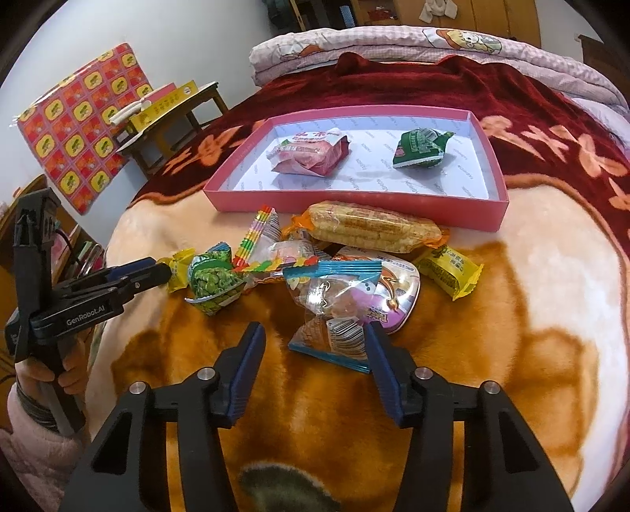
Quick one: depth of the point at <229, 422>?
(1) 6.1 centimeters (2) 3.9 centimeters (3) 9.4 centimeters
1

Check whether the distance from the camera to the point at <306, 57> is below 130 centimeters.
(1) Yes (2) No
1

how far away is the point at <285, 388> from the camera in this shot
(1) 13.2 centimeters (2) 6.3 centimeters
1

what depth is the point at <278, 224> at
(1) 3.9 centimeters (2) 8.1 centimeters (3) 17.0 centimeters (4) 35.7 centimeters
3

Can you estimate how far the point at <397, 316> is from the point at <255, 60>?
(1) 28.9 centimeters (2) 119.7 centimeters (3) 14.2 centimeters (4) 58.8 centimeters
2

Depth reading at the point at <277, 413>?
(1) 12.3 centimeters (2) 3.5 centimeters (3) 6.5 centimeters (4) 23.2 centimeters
1

